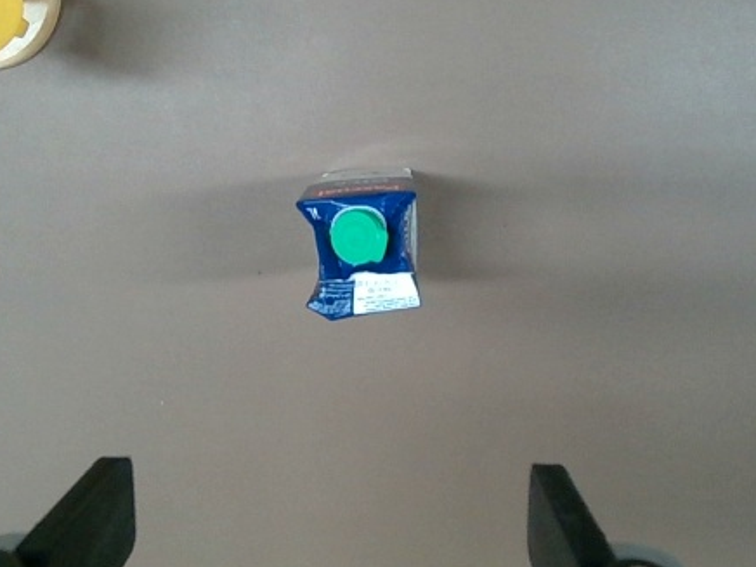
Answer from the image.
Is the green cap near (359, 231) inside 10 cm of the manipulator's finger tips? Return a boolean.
False
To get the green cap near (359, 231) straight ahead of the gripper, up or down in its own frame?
Up
